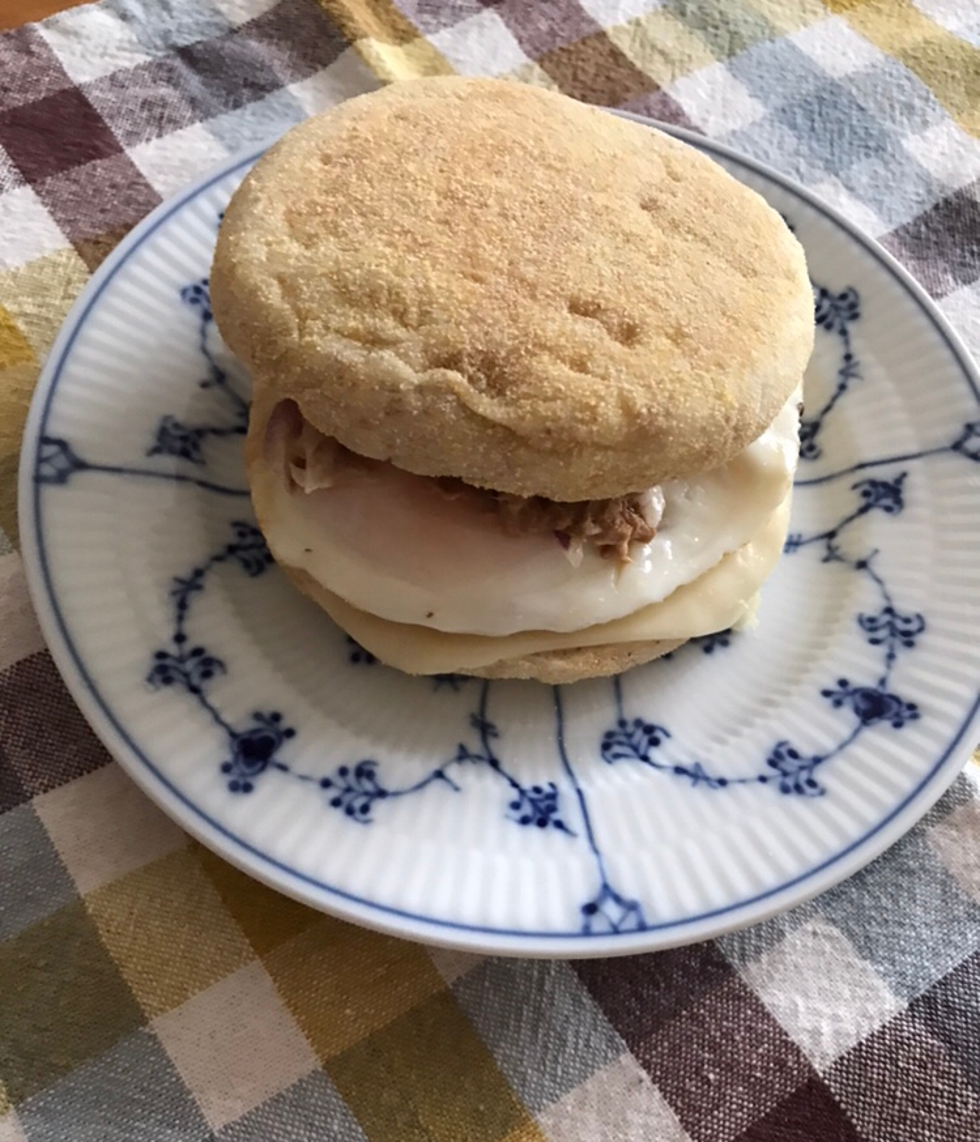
how long the sandwich filling layer near (515, 541) is? Measure in inches.
=> ~3.4 inches.
Find the true width of the sandwich. Measure in inches.
=> ~3.7 inches.
